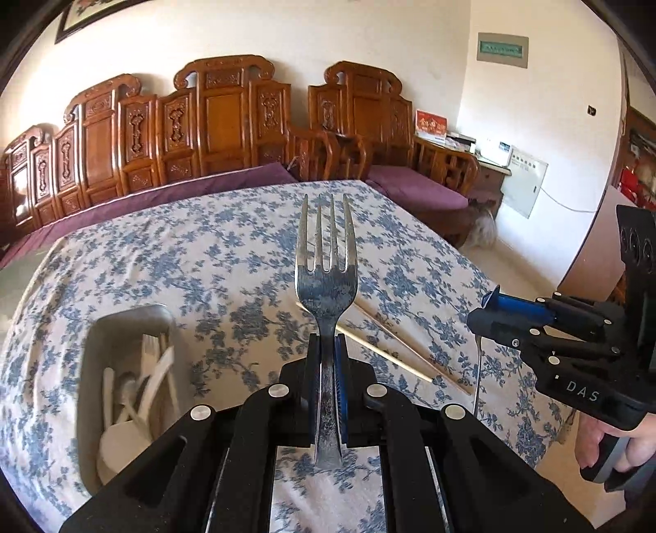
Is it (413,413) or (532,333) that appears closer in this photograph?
(413,413)

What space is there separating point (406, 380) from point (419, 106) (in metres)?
1.80

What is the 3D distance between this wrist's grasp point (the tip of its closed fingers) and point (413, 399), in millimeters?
169

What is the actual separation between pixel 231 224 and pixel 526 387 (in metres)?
0.59

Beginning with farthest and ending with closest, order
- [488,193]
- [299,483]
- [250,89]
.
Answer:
[488,193] → [250,89] → [299,483]

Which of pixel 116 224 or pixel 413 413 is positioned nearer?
pixel 413 413

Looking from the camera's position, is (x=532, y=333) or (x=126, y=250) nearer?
(x=532, y=333)

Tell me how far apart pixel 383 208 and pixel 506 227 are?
1455 millimetres

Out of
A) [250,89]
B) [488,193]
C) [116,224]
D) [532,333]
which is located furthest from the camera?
[488,193]

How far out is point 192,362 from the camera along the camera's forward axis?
9.65 inches

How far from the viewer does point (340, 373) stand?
9.0cm

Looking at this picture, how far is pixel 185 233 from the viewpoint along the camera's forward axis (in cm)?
44.9

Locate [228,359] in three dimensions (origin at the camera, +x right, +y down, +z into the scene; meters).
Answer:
(-0.110, 0.090, 0.257)

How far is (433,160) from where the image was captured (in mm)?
1280

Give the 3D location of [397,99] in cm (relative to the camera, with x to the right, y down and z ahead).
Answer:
(44.2, -114.0, 125.6)

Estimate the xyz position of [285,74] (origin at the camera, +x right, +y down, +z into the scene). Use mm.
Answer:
(-227, -1100, 1013)

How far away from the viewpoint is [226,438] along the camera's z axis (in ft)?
0.21

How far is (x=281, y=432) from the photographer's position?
0.07 meters

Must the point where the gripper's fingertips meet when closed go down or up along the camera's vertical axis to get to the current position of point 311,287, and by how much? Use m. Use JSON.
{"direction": "up", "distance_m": 0.031}

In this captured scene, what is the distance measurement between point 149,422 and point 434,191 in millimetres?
1262

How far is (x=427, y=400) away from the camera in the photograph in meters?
0.24

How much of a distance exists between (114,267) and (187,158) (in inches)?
36.26

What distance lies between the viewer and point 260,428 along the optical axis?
61mm

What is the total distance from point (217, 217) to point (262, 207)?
0.354 feet

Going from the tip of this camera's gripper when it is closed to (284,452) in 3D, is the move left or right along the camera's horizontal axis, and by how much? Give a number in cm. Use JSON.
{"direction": "left", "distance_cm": 3.9}

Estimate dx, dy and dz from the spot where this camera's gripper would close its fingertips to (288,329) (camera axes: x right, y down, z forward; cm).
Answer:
(-4.7, 2.7, 16.8)

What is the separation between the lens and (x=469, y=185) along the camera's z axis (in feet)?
3.73
